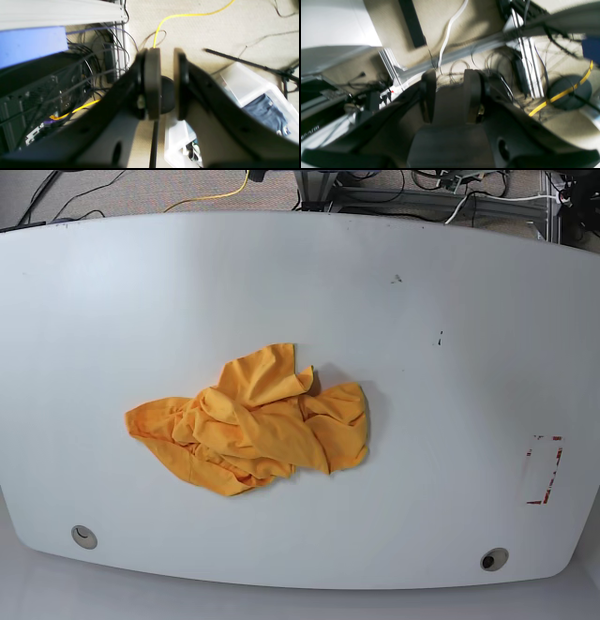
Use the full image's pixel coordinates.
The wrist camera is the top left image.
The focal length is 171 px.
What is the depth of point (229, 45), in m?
0.84
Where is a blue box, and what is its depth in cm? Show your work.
Location: (15, 45)
Edge pixels: (13, 30), (17, 63)
Span in pixels = √((17 − 13)² + (63 − 30)²) = 33 px
Real span ≈ 4.0 cm
Distance from the camera = focal length × real span / span in pixels = 171 × 4.0 / 33 = 20.7 cm
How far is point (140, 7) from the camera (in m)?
0.79
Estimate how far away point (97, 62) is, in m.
0.85
